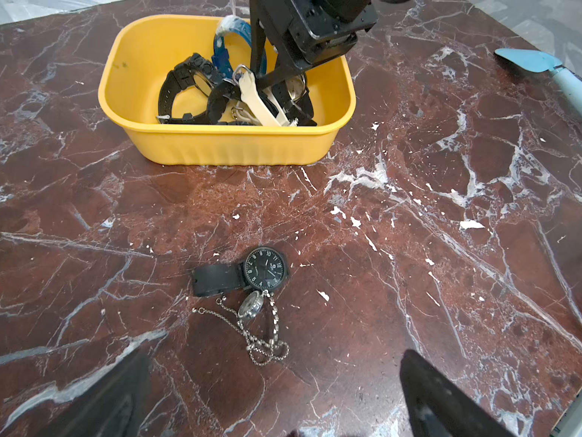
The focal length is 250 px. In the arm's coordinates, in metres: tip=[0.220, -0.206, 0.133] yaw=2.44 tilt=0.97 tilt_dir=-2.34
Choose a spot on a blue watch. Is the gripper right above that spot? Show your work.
Blue watch: pixel (232, 24)
Where the gripper would land: (262, 366)
Offset right in the image ≈ -0.043 m
Offset up in the image ≈ 0.302 m
Image right, in the arm's axes = (cos(yaw), sin(yaw)) = (cos(2.44), sin(2.44)) = (-0.764, 0.645)
Image up, in the arm's axes = (-sin(yaw), cos(yaw)) = (-0.645, -0.764)
Move = offset right * image right + offset up * image up = -0.043 * (-0.764, 0.645) + 0.302 * (-0.645, -0.764) = (-0.162, -0.258) m
Goal = tip + move = (0.220, -0.206) + (-0.162, -0.258) = (0.058, -0.464) m
Length of the move = sqrt((-0.162)^2 + (-0.258)^2) = 0.305 m
Lined up (within 0.02 m)? 0.305 >= 0.02, so no
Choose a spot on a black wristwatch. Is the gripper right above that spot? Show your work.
Black wristwatch: pixel (262, 272)
Where the gripper would land: (262, 366)
Offset right in the image ≈ -0.003 m
Offset up in the image ≈ 0.070 m
Image right, in the arm's axes = (cos(yaw), sin(yaw)) = (cos(2.44), sin(2.44)) = (-0.764, 0.645)
Image up, in the arm's axes = (-sin(yaw), cos(yaw)) = (-0.645, -0.764)
Move = offset right * image right + offset up * image up = -0.003 * (-0.764, 0.645) + 0.070 * (-0.645, -0.764) = (-0.043, -0.055) m
Goal = tip + move = (0.220, -0.206) + (-0.043, -0.055) = (0.177, -0.261) m
Length of the move = sqrt((-0.043)^2 + (-0.055)^2) = 0.070 m
Lined up (within 0.02 m)? 0.070 >= 0.02, so no
